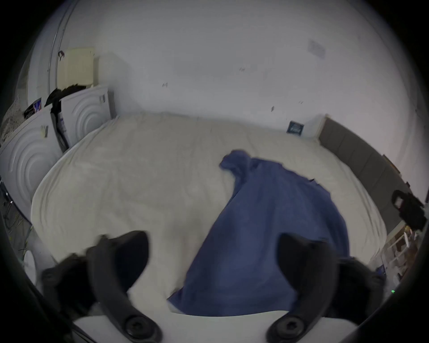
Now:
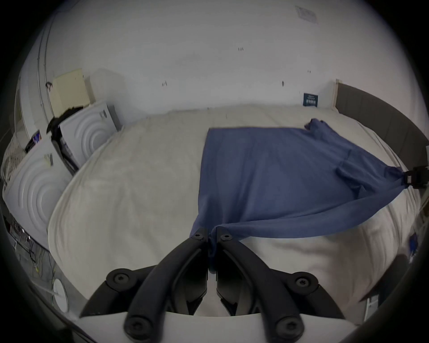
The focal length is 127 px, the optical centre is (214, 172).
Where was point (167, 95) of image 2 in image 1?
[164, 96]
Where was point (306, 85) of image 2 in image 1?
[294, 114]
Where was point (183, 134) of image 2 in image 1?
[169, 140]
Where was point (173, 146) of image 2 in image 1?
[159, 149]
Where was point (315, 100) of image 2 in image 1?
[300, 129]
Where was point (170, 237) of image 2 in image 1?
[145, 221]
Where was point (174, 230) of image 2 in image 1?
[149, 217]
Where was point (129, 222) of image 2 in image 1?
[114, 205]
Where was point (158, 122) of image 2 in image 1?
[150, 120]
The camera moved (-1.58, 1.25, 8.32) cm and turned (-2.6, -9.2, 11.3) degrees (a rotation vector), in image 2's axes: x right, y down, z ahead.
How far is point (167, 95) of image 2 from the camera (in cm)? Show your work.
Same point in image 1: (164, 96)
Lens distortion: too large to triangulate
Depth ≈ 90.9 cm
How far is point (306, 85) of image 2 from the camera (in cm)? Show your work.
Same point in image 1: (294, 114)
Lens distortion: too large to triangulate
Depth ≈ 75.0 cm
